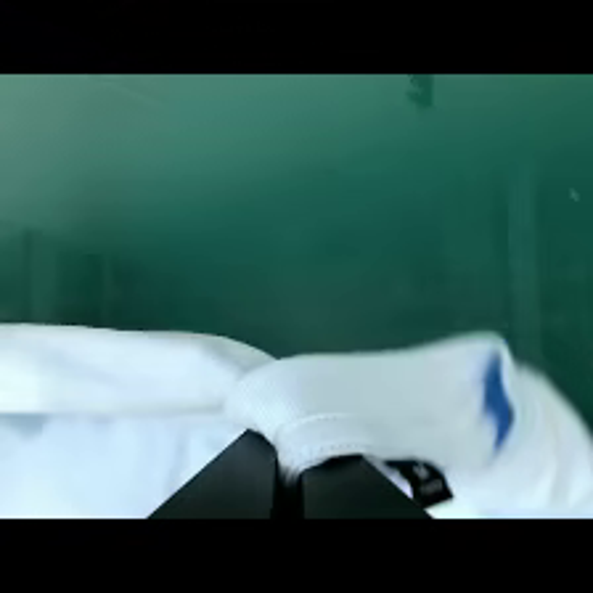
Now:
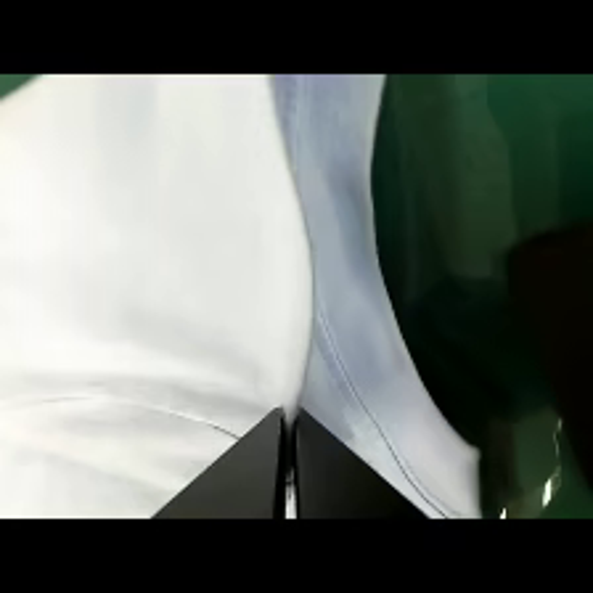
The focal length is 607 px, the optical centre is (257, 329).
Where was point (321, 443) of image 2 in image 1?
on the gripper
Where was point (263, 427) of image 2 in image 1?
on the gripper
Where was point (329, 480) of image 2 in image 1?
on the gripper
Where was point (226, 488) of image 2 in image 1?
on the gripper
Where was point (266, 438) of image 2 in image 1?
on the gripper
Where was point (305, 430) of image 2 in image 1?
on the gripper
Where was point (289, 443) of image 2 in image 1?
on the gripper
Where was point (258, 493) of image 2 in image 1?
on the gripper
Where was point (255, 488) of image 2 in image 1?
on the gripper
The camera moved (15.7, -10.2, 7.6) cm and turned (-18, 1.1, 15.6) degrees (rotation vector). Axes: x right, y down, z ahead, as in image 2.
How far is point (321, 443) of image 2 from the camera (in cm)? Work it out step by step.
Match in image 1: it moves with the camera, so can't triangulate
Depth by eye ≈ 13.7 cm
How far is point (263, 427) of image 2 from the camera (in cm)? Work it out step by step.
Match in image 1: it moves with the camera, so can't triangulate
Depth by eye ≈ 14.8 cm
